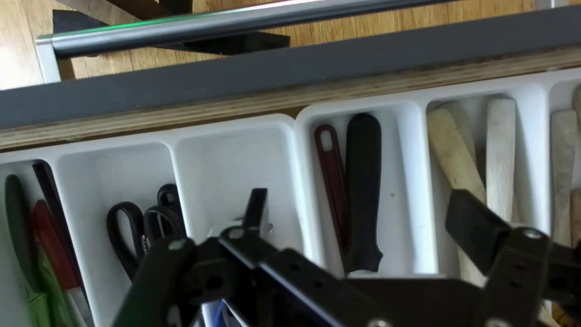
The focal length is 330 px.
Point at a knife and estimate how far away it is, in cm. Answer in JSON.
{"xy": [17, 205], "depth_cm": 29.3}
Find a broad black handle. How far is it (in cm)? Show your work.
Position in the image: (364, 255)
Opposite edges: (347, 193), (379, 193)
Span in the image = 379 - 347 = 32 px
Real span ≈ 2.7 cm
Distance from the camera = focal length · real span / span in the image = 330 · 2.7 / 32 = 27.8 cm
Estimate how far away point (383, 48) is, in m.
0.183
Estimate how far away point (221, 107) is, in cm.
20.9
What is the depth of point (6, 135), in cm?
20.7
